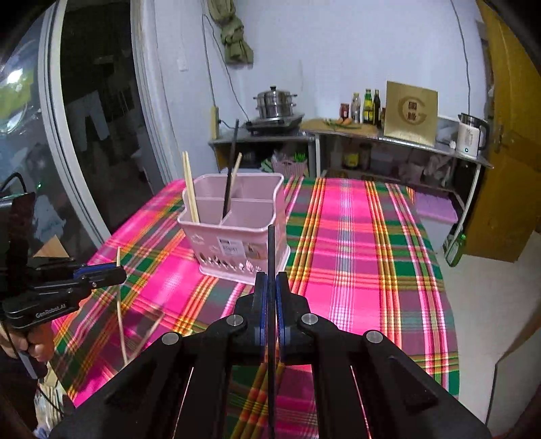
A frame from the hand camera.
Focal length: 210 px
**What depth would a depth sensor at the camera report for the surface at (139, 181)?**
257.5 cm

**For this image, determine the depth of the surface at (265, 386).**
18.7 cm

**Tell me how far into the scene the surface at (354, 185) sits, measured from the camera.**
53.6 cm

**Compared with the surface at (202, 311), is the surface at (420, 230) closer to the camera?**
no

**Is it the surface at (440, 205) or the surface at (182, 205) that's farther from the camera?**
the surface at (440, 205)

